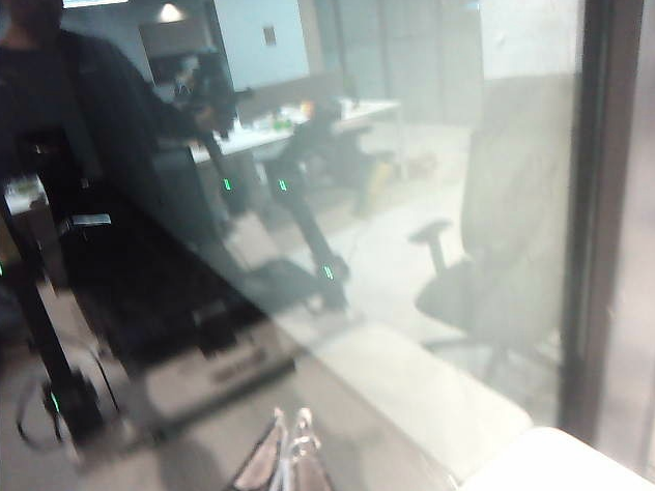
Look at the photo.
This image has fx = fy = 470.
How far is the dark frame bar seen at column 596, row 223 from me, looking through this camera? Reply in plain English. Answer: That's 74.1 cm.
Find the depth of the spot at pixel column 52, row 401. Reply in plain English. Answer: Maybe 87.9 cm.
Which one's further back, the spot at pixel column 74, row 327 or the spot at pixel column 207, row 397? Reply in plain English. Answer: The spot at pixel column 74, row 327 is farther.
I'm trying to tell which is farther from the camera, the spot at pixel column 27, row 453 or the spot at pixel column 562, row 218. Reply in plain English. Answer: The spot at pixel column 27, row 453, by depth.
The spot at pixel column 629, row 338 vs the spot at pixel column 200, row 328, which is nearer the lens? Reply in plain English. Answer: It's the spot at pixel column 629, row 338.
